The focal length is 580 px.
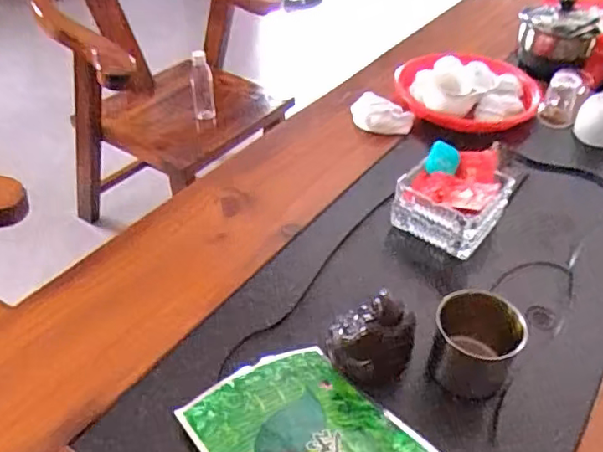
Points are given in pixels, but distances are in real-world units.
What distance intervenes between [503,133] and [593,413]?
55.5 centimetres

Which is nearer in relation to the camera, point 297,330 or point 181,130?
point 297,330

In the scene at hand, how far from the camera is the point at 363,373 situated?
2.008 feet

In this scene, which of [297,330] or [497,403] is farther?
[297,330]

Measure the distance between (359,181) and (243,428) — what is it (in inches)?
17.73

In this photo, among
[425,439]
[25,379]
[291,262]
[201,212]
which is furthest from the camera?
[201,212]

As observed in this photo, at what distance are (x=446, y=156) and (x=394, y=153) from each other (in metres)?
0.143

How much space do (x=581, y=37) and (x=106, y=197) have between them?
136.7 cm

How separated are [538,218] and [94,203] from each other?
1.430m

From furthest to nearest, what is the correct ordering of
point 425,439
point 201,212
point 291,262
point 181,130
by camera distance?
point 181,130 > point 201,212 > point 291,262 > point 425,439

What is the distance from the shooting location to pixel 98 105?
149.5 cm

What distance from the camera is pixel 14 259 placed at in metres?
1.755

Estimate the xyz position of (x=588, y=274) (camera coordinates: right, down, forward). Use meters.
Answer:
(0.375, 0.063, 0.763)

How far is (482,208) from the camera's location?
740 millimetres

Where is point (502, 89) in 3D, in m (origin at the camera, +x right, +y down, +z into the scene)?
(0.364, -0.246, 1.057)

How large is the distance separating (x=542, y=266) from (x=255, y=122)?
3.428 feet

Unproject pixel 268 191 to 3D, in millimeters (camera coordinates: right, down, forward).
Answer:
(-48, -51, 851)

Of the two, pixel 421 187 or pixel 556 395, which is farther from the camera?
pixel 421 187

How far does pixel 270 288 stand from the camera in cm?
71.3

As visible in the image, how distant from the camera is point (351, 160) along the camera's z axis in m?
0.934

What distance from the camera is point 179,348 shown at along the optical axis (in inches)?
25.96

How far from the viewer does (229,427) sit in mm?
542

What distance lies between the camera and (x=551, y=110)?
1.029 metres
